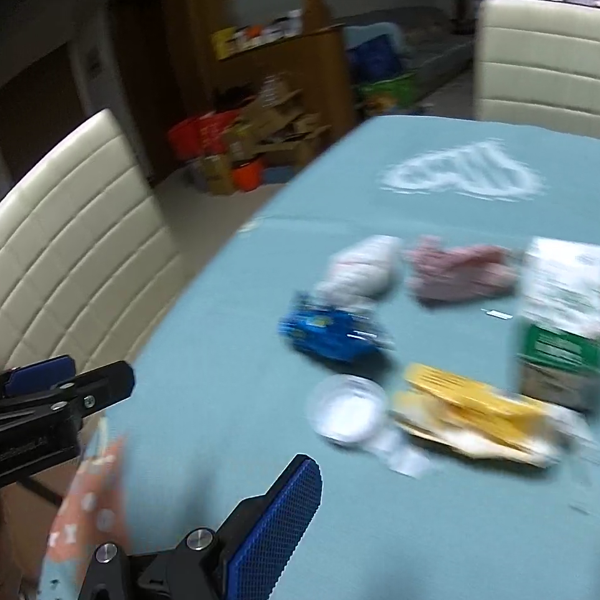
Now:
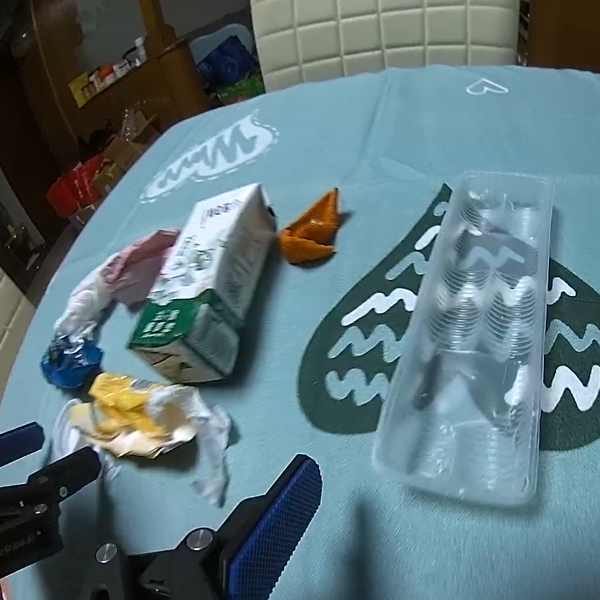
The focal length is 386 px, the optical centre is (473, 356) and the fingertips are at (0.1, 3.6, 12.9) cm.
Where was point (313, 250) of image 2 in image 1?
out of view
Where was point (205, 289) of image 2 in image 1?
out of view
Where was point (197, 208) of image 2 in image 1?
[537, 242]
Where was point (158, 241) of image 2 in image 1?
[488, 254]
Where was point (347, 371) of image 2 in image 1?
out of view
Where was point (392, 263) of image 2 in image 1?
out of view
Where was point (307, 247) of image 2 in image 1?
out of view
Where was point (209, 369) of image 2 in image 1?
[579, 398]
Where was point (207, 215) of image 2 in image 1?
[563, 257]
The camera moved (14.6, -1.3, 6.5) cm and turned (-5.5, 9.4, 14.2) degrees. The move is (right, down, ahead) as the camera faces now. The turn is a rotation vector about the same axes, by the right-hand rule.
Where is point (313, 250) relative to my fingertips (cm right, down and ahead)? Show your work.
Same point in image 1: out of view, so can't triangulate
Estimated depth ≈ 18.8 cm
Right of the camera ≈ -8.6 cm
Down from the camera ≈ -5.7 cm
Offset = (right, down, depth) - fingertips = (-8.6, -5.7, 18.8) - (0.1, 3.6, 12.9) = (-8.7, -9.3, 5.9) cm
Would closing now pinch that exact spot? no
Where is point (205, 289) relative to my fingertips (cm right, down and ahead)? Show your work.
Same point in image 1: out of view, so can't triangulate
Estimated depth ≈ 13.7 cm
Right of the camera ≈ -11.7 cm
Down from the camera ≈ -2.9 cm
Offset = (right, down, depth) - fingertips = (-11.7, -2.9, 13.7) - (0.1, 3.6, 12.9) = (-11.8, -6.5, 0.8) cm
Would closing now pinch that exact spot? no
